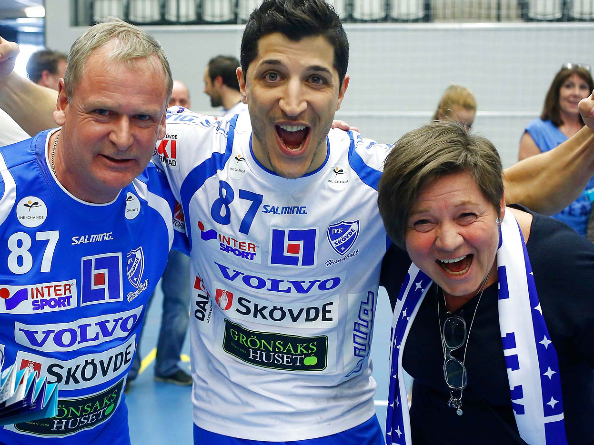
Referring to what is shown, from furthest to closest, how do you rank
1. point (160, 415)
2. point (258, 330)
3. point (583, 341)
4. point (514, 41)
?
1. point (514, 41)
2. point (160, 415)
3. point (258, 330)
4. point (583, 341)

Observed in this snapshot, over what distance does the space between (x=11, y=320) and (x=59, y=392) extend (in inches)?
8.8

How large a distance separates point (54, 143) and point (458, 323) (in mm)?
1150

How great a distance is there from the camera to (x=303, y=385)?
72.8 inches

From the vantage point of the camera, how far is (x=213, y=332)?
76.3 inches

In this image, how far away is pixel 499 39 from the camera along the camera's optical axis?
968 centimetres

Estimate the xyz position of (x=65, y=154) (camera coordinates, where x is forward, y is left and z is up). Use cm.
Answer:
(162, 59, 17)

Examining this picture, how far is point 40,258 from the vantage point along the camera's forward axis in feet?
5.27

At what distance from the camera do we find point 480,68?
9.74m

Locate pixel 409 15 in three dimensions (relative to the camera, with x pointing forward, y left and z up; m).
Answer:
(10.15, -1.73, 3.20)

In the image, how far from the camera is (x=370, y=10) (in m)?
10.2

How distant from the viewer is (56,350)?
1607mm

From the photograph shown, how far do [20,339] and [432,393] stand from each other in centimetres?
107

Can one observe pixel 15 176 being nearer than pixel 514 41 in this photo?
Yes

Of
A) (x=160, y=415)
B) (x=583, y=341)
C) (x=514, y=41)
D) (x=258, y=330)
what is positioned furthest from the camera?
(x=514, y=41)

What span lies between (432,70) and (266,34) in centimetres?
846

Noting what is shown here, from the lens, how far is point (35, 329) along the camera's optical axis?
1.59 meters

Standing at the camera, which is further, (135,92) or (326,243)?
(326,243)

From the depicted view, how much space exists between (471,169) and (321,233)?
18.3 inches

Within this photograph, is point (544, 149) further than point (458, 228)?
Yes

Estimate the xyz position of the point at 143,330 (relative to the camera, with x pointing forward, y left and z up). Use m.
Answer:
(6.36, 1.52, -1.07)

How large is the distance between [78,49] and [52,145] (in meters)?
0.27

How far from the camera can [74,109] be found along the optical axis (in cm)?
159
